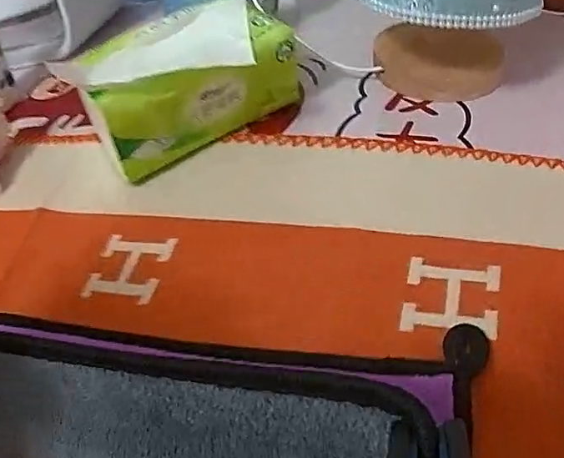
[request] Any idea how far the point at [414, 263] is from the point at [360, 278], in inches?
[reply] ~1.1in
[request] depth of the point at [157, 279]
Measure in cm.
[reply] ~27.0cm
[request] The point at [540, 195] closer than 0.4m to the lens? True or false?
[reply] True
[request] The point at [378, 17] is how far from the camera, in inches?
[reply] ~17.4in
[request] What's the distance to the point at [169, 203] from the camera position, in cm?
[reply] ~30.6cm
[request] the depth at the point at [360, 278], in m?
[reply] ~0.248m
